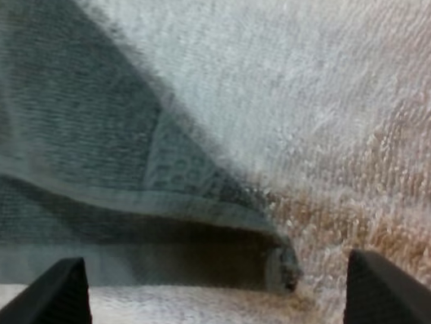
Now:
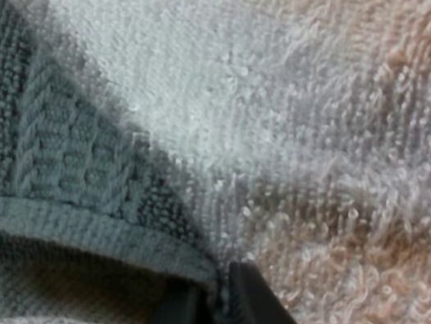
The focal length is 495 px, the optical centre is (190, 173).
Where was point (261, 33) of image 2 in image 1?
[300, 116]
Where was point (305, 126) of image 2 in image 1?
[326, 170]
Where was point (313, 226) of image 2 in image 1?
[331, 232]
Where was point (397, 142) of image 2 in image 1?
[381, 180]
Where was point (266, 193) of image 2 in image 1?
[302, 211]
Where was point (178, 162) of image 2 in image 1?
[247, 190]
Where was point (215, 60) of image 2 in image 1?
[272, 130]
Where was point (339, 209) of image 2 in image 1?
[347, 220]
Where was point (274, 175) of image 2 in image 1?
[308, 199]
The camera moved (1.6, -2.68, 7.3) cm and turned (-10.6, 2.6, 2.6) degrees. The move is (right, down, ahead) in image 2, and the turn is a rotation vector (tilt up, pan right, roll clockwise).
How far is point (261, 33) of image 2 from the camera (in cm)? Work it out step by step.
Same point in image 1: (300, 116)
Lens distortion: small
With the camera's turn undone = (300, 116) rotated by (10.6, -2.6, -2.6) degrees = (276, 16)
Disparity in y = 16 - 33 = -17 px
Pixels from centre = 16 - 173 = -157 px
Depth = (focal length × move down - pixels from centre × move ahead) / disparity = (495 × (-2.68) - (-157) × 7.3) / (-17) = (-1326.6 - (-1146.1)) / (-17) = -180.5 / (-17) = 10.6 cm
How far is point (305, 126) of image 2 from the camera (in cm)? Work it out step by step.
Same point in image 1: (326, 170)
Lens distortion: small
With the camera's turn undone = (326, 170) rotated by (10.6, -2.6, -2.6) degrees = (302, 72)
Disparity in y = 72 - 126 = -54 px
Pixels from centre = 72 - 173 = -101 px
Depth = (focal length × move down - pixels from centre × move ahead) / disparity = (495 × (-2.68) - (-101) × 7.3) / (-54) = (-1326.6 - (-737.3)) / (-54) = -589.3 / (-54) = 10.9 cm
